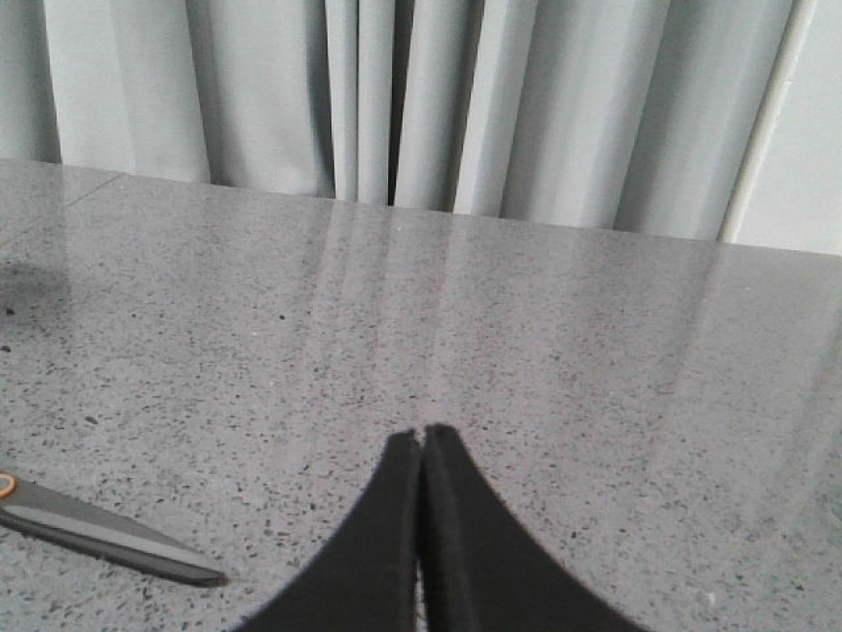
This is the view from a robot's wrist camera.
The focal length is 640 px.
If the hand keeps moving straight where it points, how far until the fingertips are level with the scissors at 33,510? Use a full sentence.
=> Measured along the approach axis, the fingertips are short of the scissors at 33,510 by 0.072 metres.
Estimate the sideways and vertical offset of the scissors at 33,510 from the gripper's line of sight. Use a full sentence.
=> To face the scissors at 33,510 head-on, the hand should translate 0.123 metres left and 0.062 metres down.
